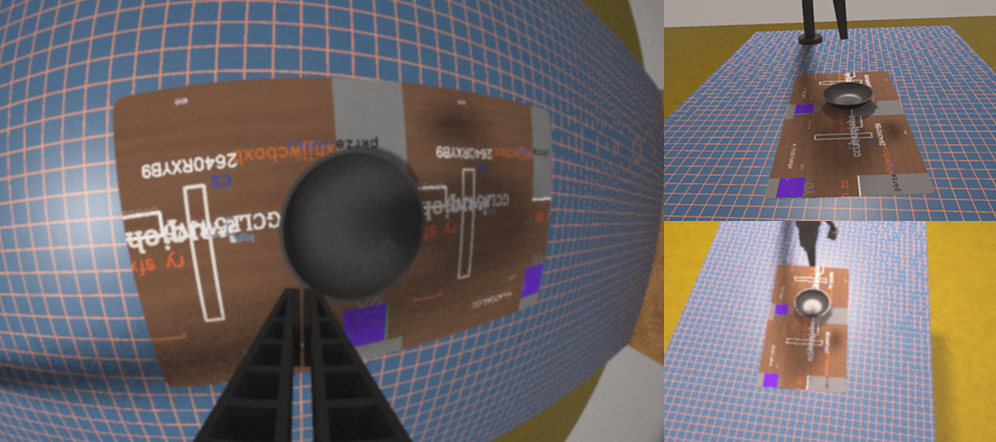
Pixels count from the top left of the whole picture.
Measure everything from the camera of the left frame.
Determine if the end effector, advanced 7 cm along its pointing direction, would still be short of the bowl. Yes or no?
yes

Check whether the end effector's approach axis comes within 1.8 cm of the bowl. Yes or no?
no

